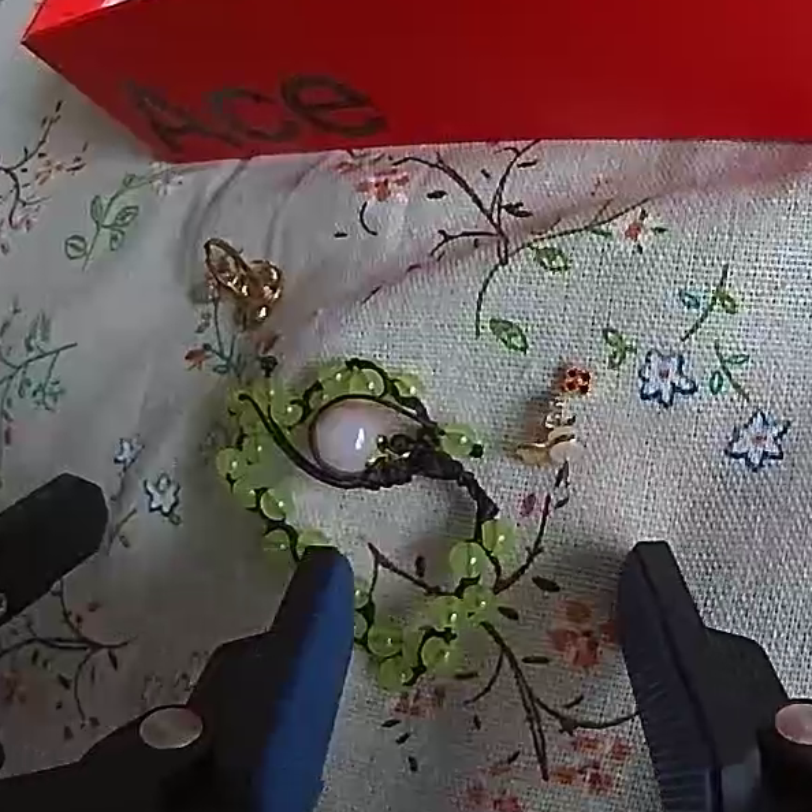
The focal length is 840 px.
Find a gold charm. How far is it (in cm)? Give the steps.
Pixel: (557, 418)
Edges: (532, 465), (590, 373)
Span in pixels = √((590 - 532)² + (465 - 373)²) = 109 px
Physical span ≈ 1.8 cm
Distance from the camera = focal length · physical span / span in pixels = 840 · 1.8 / 109 = 13.9 cm
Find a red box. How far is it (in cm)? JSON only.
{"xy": [542, 18], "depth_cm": 12.4}
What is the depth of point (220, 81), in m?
0.165
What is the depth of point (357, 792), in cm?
11.9
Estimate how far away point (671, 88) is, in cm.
13.2
